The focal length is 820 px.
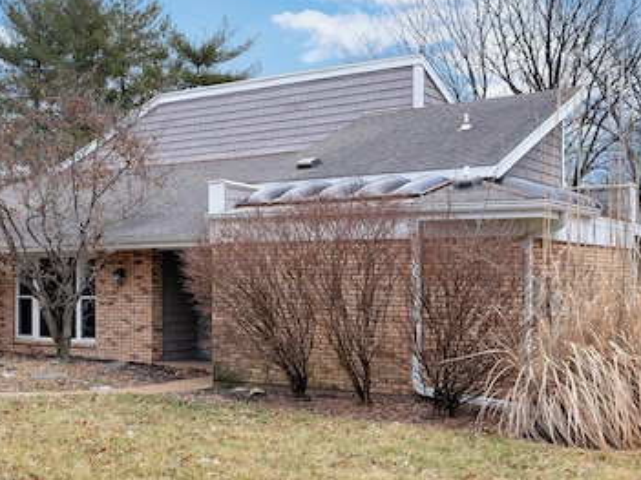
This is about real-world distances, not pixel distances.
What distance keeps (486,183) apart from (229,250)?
13.9 ft

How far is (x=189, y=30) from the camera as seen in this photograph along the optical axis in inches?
1206

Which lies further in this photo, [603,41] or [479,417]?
[603,41]

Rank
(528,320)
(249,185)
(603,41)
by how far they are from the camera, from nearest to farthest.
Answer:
1. (528,320)
2. (249,185)
3. (603,41)

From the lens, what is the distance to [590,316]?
8.63 m

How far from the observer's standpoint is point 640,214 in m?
11.9

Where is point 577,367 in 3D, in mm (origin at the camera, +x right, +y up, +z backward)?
(2513, -1271, -8374)

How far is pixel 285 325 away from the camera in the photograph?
32.7 feet

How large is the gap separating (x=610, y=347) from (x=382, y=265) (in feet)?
8.22

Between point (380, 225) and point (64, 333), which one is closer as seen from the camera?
point (380, 225)

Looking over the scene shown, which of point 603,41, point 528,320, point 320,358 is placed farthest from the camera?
point 603,41

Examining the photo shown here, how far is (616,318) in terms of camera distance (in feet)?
28.4

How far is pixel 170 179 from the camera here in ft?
57.2

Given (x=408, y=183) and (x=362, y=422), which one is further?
(x=408, y=183)

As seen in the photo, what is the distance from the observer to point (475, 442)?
7955 millimetres

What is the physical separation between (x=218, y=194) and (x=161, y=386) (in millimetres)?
2980

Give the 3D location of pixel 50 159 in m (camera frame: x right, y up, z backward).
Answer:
(-4.51, 1.35, -13.37)

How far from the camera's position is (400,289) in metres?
9.60

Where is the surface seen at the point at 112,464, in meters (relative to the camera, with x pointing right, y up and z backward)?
(-1.72, -1.86, -6.54)

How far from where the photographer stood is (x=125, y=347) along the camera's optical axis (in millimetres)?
14193

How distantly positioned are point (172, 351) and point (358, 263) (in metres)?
6.12

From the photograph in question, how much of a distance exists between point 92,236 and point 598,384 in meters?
8.68

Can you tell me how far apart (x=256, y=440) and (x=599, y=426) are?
3.24 meters
